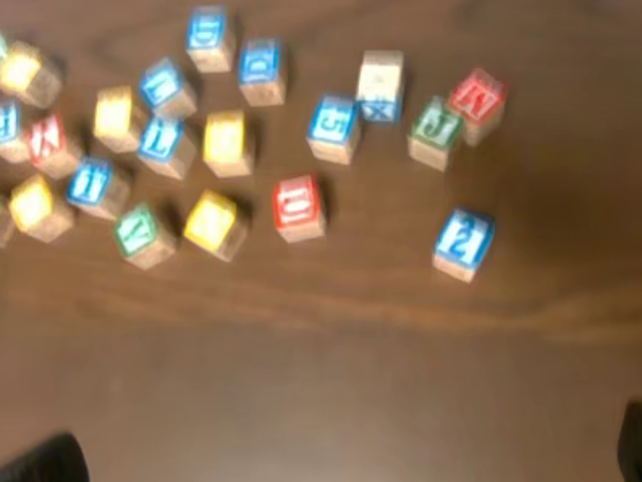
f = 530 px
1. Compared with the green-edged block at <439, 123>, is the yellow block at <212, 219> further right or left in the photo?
left
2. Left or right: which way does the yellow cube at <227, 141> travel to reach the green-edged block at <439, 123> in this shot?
right
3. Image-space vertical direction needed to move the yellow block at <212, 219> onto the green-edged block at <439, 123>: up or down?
up
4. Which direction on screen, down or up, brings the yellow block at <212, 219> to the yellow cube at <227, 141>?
up
